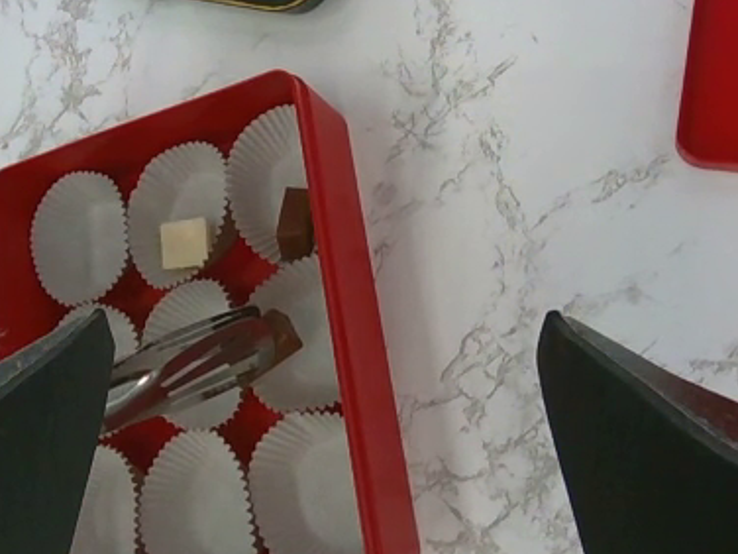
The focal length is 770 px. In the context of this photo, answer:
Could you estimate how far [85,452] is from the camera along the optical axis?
0.440ft

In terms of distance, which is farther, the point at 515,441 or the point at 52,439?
the point at 515,441

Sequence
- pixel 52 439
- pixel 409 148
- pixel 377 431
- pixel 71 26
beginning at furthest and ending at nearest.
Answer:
pixel 71 26 → pixel 409 148 → pixel 377 431 → pixel 52 439

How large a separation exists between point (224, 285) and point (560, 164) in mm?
186

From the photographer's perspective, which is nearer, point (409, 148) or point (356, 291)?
point (356, 291)

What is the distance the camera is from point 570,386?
135mm

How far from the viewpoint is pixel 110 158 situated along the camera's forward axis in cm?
43.1

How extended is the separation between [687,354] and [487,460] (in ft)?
0.34

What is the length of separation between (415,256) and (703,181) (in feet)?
0.46

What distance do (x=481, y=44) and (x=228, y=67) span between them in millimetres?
156

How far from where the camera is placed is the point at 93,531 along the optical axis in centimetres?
40.9

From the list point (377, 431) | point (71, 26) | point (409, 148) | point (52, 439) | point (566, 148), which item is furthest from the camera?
point (71, 26)

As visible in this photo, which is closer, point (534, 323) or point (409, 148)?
point (534, 323)

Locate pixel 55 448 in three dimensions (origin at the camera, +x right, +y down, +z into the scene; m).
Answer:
(-0.049, 0.027, 0.120)

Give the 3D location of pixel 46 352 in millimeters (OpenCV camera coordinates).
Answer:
(-51, 12, 120)

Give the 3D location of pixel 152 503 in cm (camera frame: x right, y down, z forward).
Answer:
(-11.2, 11.6, 39.6)

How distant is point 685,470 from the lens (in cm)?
9.3

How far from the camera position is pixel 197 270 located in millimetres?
423

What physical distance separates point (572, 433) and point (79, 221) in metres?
0.38

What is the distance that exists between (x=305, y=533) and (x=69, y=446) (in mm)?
266

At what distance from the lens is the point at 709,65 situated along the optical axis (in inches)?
14.22

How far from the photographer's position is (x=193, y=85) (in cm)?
46.7

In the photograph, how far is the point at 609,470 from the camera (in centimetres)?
11.7
